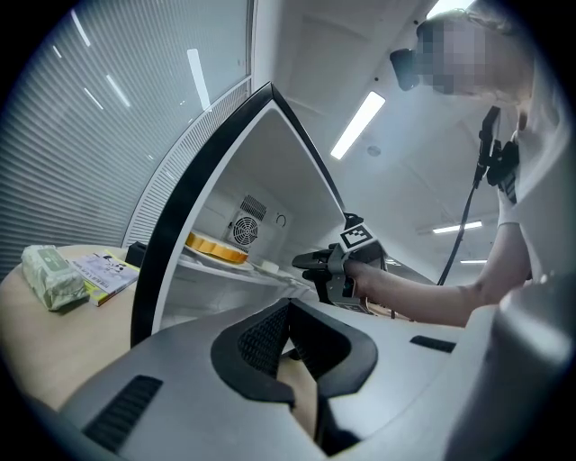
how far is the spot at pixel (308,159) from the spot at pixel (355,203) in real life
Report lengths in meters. 3.414 m
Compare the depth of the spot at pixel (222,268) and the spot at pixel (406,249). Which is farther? The spot at pixel (406,249)
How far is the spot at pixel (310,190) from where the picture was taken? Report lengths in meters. 0.327 m
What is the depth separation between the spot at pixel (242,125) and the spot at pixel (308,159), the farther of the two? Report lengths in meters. 0.107 m
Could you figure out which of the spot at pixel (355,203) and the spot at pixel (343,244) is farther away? The spot at pixel (355,203)
